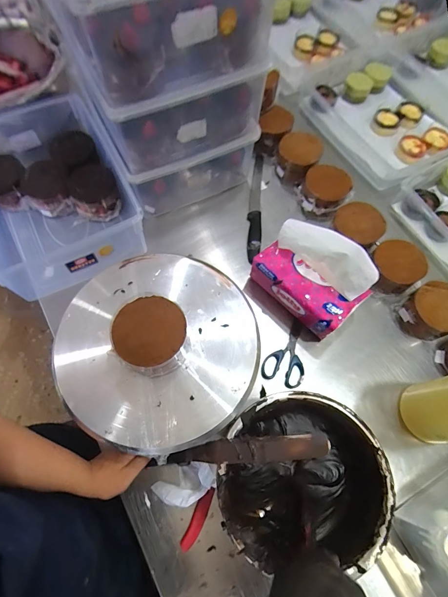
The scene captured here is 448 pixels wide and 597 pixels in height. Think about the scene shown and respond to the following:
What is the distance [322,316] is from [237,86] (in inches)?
15.60

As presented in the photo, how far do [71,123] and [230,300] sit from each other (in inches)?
21.76

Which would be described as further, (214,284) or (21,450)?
(214,284)

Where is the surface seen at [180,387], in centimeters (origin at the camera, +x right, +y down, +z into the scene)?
(-6.1, 12.3, 40.7)

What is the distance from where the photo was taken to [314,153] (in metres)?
0.700

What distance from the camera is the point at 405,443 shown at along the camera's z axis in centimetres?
51.9

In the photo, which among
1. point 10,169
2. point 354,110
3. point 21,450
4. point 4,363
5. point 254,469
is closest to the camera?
point 21,450

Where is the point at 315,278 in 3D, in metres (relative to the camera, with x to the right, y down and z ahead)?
(0.154, -0.031, 0.529)

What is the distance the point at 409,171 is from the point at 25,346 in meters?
1.397

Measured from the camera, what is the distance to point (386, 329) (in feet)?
2.006

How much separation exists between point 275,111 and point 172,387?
665mm

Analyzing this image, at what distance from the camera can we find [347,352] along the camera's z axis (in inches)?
22.96

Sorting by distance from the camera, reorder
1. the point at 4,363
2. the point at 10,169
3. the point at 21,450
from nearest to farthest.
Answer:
the point at 21,450 → the point at 10,169 → the point at 4,363

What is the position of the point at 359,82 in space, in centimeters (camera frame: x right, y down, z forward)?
(33.7, -53.7, 83.3)

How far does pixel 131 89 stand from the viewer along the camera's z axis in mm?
468

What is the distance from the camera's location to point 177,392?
404mm

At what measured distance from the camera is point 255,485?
0.469 metres

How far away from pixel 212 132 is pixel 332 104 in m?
0.414

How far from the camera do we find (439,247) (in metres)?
0.675

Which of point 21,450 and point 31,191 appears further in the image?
point 31,191

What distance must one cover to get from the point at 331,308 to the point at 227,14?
0.434 meters

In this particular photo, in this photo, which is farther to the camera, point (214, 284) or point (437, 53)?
point (437, 53)

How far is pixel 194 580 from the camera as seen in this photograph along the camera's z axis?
0.414m
